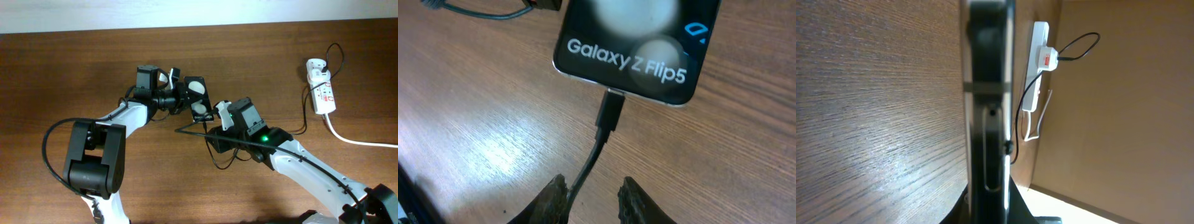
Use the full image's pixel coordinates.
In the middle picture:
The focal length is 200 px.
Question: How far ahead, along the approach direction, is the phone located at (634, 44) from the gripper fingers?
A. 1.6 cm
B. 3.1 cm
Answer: B.

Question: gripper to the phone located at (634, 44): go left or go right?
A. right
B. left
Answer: A.

